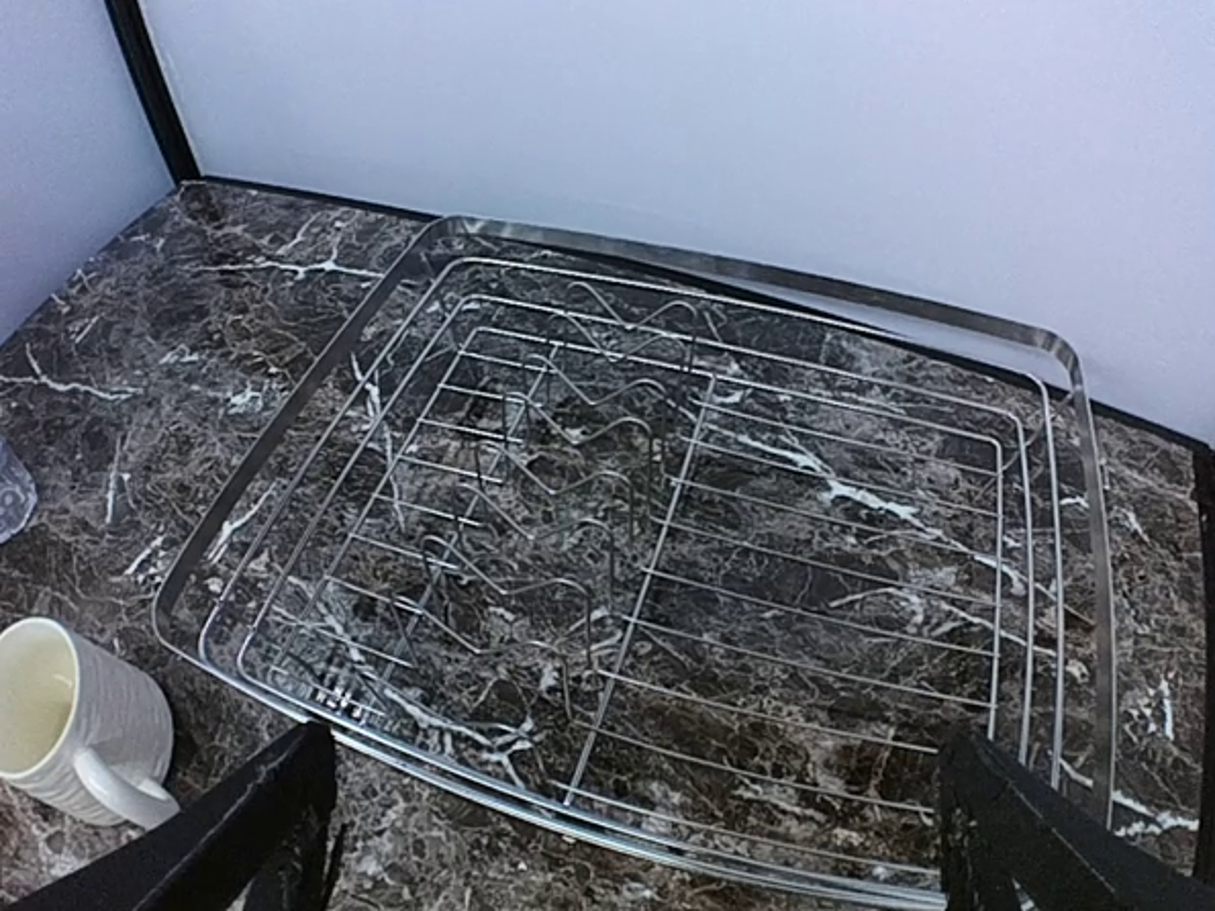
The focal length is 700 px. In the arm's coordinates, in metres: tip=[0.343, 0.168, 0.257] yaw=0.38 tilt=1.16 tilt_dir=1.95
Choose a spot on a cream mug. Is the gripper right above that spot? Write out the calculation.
Cream mug: pixel (84, 717)
Spot straight below the gripper: (637, 879)
Error right in the picture: about -0.266 m
Error up in the picture: about 0.030 m
Picture right, in the arm's axes = (cos(yaw), sin(yaw)) = (cos(0.38), sin(0.38)) = (0.929, 0.371)
Picture up, in the arm's axes = (-sin(yaw), cos(yaw)) = (-0.371, 0.929)
Move = error right * picture right + error up * picture up = -0.266 * (0.929, 0.371) + 0.030 * (-0.371, 0.929) = (-0.258, -0.071) m
Goal = tip + move = (0.343, 0.168) + (-0.258, -0.071) = (0.085, 0.097) m
Distance to move = sqrt((-0.258)^2 + (-0.071)^2) = 0.268 m
Lined up (within 0.02 m)? 0.268 >= 0.02, so no
